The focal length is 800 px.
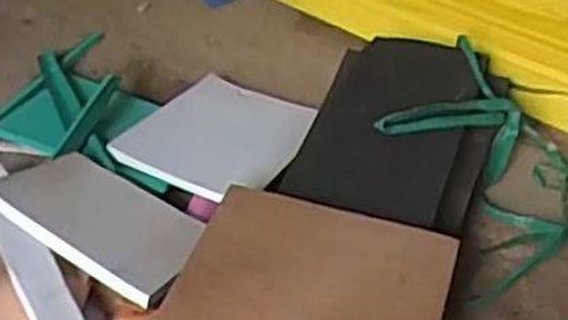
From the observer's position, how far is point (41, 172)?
78.0 cm

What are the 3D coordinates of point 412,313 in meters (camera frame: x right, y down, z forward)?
(0.107, 0.128, 0.664)

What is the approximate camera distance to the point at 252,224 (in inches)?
28.84

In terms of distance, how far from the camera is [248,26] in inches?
45.07

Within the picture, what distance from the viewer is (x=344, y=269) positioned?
0.691 m

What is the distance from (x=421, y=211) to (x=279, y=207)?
27.1 centimetres

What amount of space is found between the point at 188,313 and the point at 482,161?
41.1 centimetres

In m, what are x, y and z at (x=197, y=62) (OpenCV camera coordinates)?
(-0.113, -0.127, 1.064)

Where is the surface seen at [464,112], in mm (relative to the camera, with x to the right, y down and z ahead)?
(201, -53, 893)

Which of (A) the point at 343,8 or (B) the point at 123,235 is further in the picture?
(A) the point at 343,8

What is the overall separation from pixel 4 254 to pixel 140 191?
0.152 metres

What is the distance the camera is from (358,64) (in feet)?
3.312

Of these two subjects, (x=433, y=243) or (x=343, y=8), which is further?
(x=343, y=8)

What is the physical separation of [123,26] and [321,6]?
27.7 cm

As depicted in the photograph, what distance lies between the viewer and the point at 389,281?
27.14 inches

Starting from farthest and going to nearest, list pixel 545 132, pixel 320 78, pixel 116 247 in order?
pixel 320 78
pixel 545 132
pixel 116 247

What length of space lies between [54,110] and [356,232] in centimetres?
40.8

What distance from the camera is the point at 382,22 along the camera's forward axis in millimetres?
1075

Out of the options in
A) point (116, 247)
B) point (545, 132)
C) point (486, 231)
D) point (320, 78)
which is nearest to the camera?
point (116, 247)

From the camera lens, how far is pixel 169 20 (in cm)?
111.2

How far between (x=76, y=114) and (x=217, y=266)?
1.067 ft

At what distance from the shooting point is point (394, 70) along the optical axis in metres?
1.021

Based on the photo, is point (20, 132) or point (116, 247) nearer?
point (116, 247)
